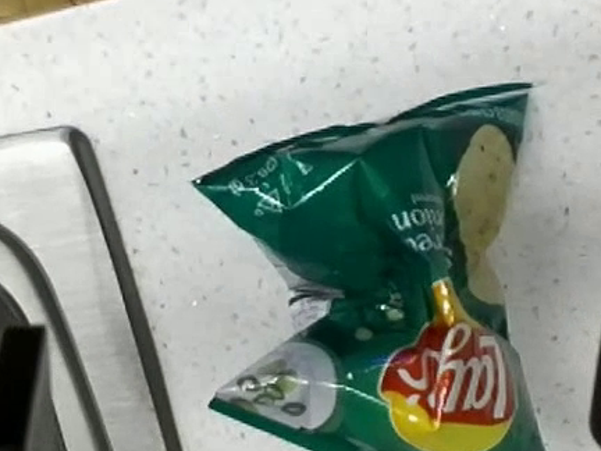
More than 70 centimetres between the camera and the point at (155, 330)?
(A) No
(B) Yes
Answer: (A)
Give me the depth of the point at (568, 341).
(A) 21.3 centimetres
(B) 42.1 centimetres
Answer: (B)
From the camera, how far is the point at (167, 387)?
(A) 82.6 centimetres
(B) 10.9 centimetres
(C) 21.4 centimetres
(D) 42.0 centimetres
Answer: (D)
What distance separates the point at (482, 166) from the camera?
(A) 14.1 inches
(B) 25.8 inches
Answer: (A)
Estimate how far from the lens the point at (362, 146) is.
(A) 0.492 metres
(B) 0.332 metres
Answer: (B)
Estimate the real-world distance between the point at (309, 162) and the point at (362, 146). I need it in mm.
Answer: 17 millimetres
